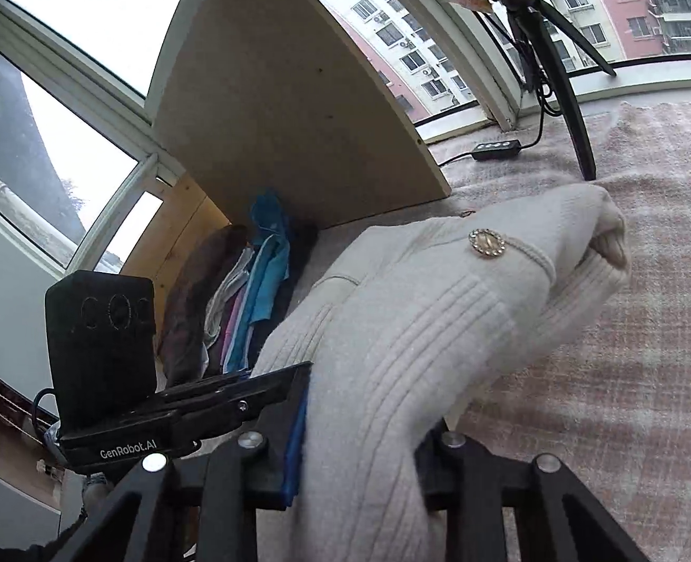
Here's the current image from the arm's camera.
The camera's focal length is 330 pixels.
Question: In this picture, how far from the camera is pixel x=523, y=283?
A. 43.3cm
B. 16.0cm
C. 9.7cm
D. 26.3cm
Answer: C

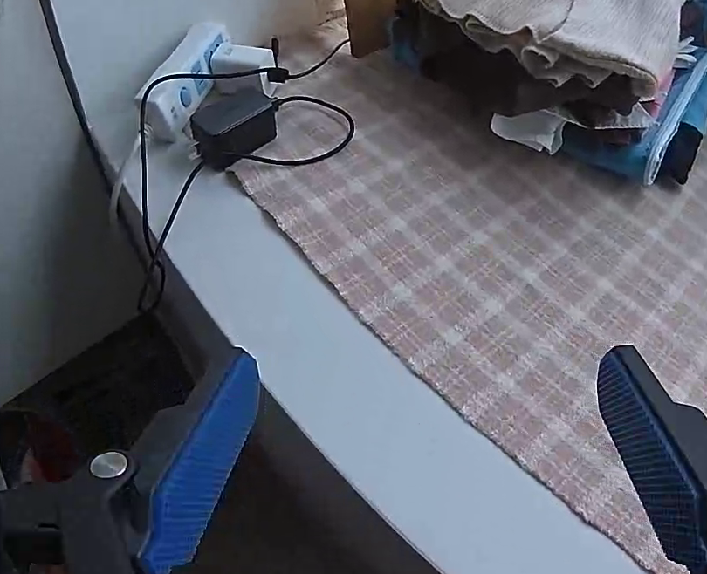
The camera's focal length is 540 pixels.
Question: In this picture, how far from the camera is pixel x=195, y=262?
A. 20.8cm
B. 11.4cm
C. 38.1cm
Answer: C

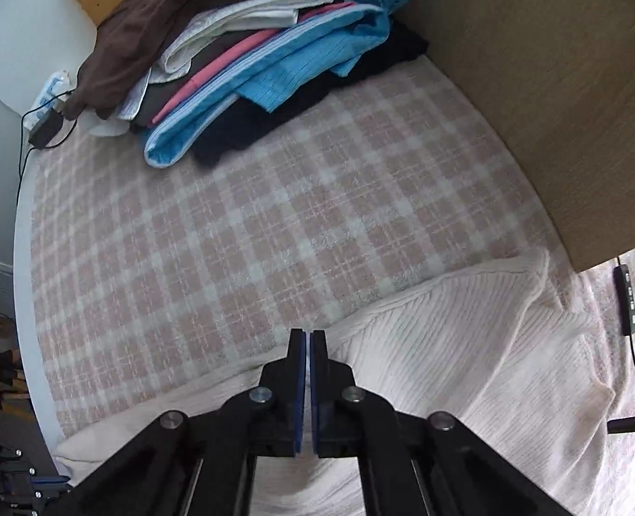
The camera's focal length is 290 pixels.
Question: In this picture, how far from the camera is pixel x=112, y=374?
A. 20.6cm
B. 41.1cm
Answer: A

